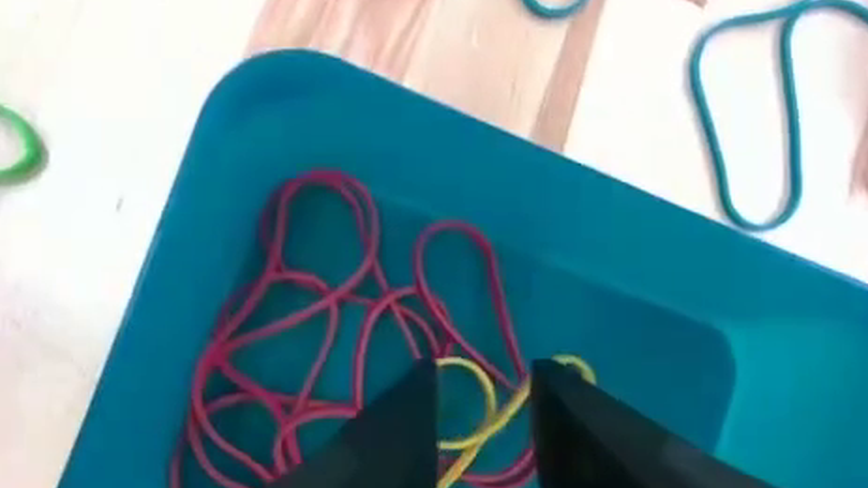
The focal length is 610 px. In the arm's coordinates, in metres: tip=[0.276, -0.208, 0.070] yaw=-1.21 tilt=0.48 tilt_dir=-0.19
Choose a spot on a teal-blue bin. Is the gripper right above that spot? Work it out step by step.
Teal-blue bin: pixel (792, 366)
Spot straight below the gripper: (403, 359)
Gap right in the picture ≈ 0.123 m
Gap up in the picture ≈ -0.004 m
Picture right, in the arm's axes = (cos(yaw), sin(yaw)) = (cos(-1.21), sin(-1.21)) = (0.353, -0.936)
Picture up, in the arm's axes = (-sin(yaw), cos(yaw)) = (0.936, 0.353)
Move = gap right × picture right + gap up × picture up = 0.123 × (0.353, -0.936) + (-0.004) × (0.936, 0.353) = (0.040, -0.117) m
New position = tip + move = (0.276, -0.208) + (0.040, -0.117) = (0.316, -0.325) m
Distance to move = √(0.040² + (-0.117)²) = 0.124 m
Lined up (within 0.02 m)? 0.124 ≥ 0.02, so no
